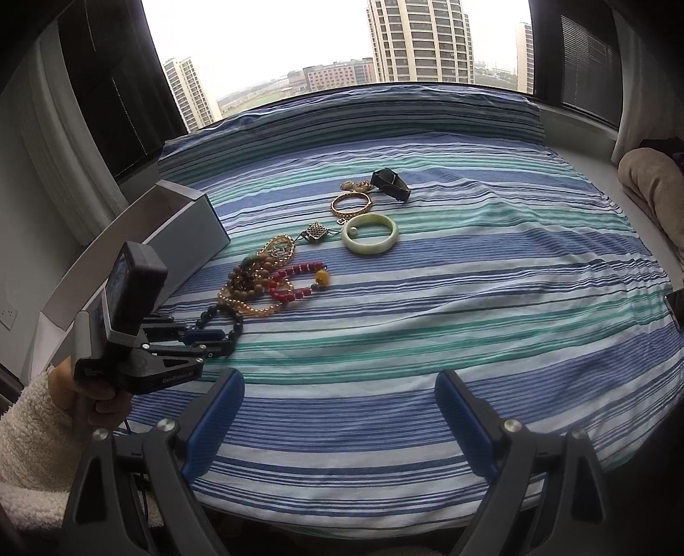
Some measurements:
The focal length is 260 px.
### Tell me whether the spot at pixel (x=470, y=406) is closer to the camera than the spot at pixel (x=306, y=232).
Yes

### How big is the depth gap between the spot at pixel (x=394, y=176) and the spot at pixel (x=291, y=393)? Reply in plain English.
My estimate is 168 mm.

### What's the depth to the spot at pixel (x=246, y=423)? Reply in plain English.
Maybe 224 mm.

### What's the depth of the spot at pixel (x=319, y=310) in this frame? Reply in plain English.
I'd say 293 mm.

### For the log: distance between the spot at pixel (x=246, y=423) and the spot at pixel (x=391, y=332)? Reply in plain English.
I get 171 mm.

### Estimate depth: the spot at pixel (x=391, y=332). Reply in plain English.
The depth is 257 mm.

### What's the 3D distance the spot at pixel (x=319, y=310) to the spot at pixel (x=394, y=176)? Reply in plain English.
The distance is about 272 mm.

